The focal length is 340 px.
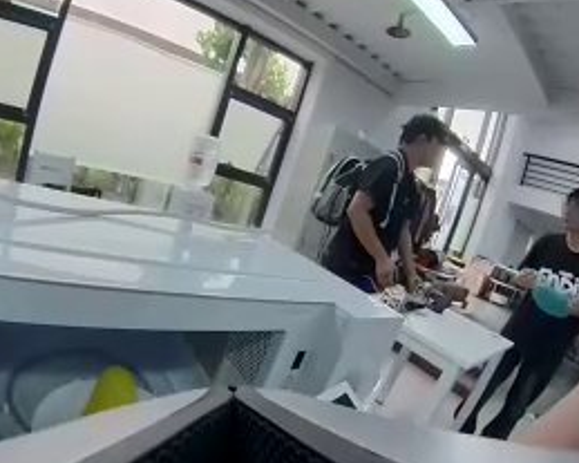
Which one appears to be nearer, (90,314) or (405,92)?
(90,314)

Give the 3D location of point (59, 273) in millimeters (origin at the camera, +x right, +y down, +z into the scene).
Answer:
(-141, 28, 178)

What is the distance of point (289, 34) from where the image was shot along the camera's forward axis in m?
3.18

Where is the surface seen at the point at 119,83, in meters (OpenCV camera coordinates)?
(-1.484, -1.339, 2.618)

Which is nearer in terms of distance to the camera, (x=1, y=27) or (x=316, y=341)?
(x=316, y=341)

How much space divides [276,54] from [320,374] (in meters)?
3.74

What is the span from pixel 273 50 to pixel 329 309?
3684mm

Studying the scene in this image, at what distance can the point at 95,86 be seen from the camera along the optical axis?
8.178 feet

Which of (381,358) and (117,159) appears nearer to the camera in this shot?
(381,358)

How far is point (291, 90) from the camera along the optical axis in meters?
3.70

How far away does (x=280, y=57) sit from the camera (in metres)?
3.47

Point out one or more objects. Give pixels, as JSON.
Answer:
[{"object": "corn", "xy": [110, 390]}, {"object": "plate", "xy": [52, 394]}]

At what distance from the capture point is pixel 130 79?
104.82 inches

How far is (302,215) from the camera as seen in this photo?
3600mm

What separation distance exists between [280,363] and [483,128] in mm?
7134

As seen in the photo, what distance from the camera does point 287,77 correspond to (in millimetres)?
3613

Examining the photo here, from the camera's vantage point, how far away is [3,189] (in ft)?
0.93

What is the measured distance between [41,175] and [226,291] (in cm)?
271.2
